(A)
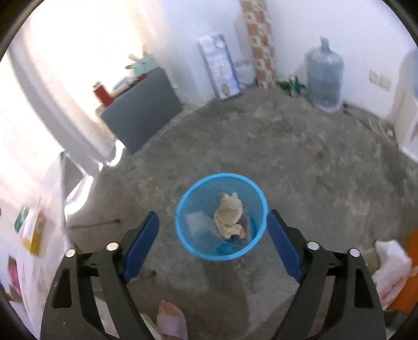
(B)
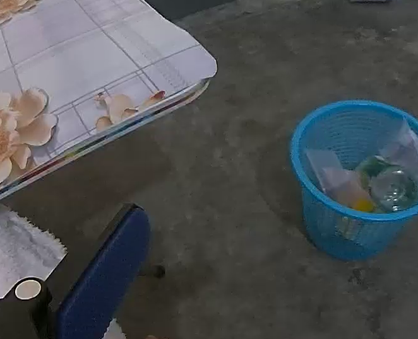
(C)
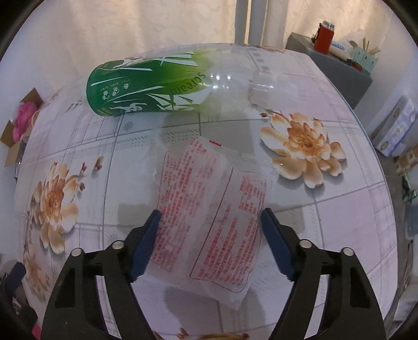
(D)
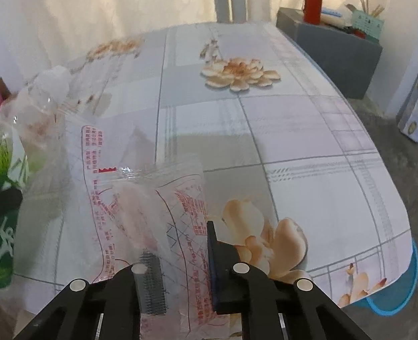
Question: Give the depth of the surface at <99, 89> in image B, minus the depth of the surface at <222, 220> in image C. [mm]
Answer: 221 mm

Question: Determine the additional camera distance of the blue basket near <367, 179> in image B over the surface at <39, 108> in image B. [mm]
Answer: 352 mm

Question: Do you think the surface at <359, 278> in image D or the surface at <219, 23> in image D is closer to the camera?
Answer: the surface at <359, 278> in image D

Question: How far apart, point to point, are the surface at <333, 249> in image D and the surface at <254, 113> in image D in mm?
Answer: 167 mm

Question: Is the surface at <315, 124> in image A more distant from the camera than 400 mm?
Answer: yes

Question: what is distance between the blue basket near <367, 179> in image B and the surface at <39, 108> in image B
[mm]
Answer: 566 mm

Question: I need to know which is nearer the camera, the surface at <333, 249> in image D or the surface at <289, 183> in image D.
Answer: the surface at <333, 249> in image D

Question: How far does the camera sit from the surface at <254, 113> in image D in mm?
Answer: 233 mm

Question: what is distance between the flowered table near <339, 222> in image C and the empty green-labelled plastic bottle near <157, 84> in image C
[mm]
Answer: 212 mm

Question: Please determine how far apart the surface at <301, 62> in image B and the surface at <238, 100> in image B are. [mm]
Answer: 246 mm

